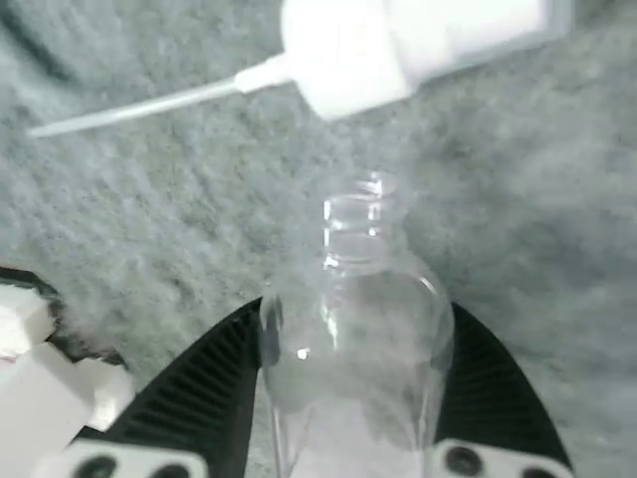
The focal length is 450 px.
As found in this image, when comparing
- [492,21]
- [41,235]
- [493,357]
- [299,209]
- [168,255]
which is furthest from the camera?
[41,235]

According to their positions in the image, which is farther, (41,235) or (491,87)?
(41,235)

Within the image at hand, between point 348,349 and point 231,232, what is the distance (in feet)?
0.171

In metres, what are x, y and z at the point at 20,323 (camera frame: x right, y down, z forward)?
(-0.140, 0.038, 0.204)

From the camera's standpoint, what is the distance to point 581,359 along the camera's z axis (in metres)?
0.119

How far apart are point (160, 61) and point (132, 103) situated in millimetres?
17

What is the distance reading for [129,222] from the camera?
0.151 metres

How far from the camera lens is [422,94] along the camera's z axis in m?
0.096

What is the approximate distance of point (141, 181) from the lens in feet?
0.456

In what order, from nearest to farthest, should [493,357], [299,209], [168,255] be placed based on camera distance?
[493,357]
[299,209]
[168,255]

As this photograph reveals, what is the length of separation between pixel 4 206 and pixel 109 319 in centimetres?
6.0

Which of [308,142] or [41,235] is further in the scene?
[41,235]

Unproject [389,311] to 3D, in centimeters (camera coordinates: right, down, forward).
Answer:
(1.5, 1.8, 11.3)

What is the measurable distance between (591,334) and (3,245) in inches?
8.65

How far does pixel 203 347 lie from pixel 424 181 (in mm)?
64

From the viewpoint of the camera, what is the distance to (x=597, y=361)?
0.117 m

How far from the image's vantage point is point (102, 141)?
0.444ft

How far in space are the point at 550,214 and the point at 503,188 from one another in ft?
0.039

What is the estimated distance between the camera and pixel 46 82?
12.9 centimetres

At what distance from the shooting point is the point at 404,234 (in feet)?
0.361

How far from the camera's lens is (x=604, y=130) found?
88 millimetres

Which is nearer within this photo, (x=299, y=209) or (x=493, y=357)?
(x=493, y=357)

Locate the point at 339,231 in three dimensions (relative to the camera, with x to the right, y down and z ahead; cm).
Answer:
(0.3, -0.2, 11.2)
